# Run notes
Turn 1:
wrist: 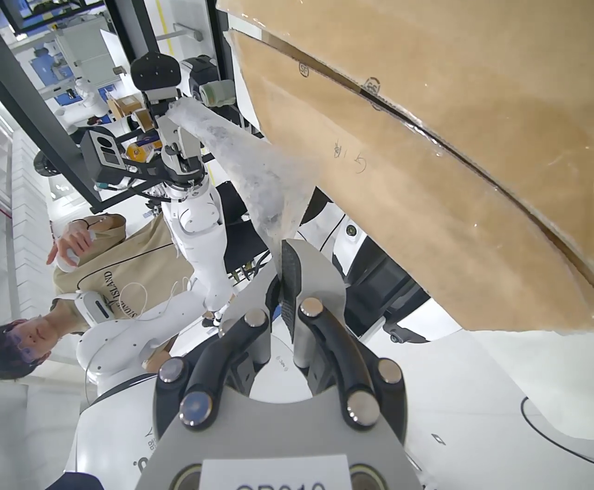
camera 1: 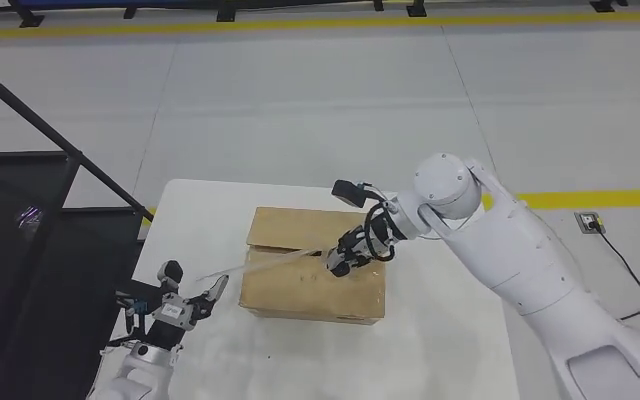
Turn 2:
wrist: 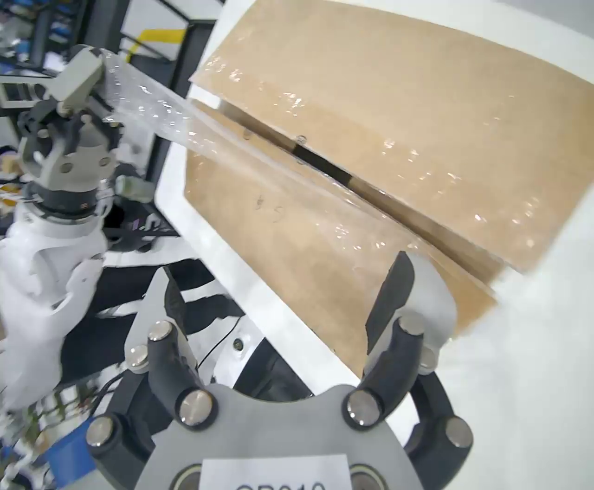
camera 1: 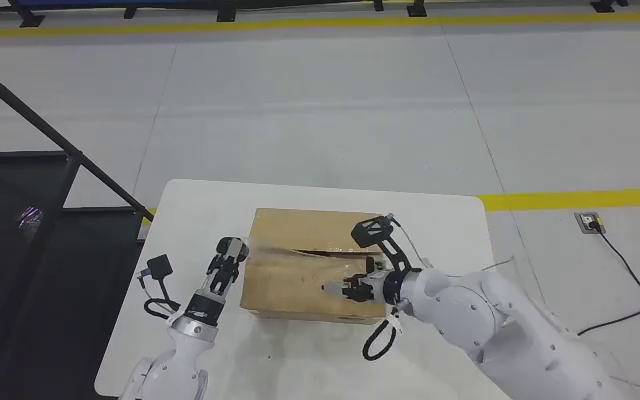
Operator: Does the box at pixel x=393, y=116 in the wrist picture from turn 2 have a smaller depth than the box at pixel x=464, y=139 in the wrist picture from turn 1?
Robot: nope
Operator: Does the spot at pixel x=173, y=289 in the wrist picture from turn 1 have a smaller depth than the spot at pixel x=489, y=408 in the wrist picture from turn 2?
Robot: nope
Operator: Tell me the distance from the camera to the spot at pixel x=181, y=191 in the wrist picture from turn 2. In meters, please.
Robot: 0.558 meters
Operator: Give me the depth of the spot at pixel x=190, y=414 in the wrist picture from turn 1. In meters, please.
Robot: 0.062 meters
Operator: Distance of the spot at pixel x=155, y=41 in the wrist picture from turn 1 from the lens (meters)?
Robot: 0.476 meters
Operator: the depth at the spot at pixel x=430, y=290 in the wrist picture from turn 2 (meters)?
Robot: 0.075 meters
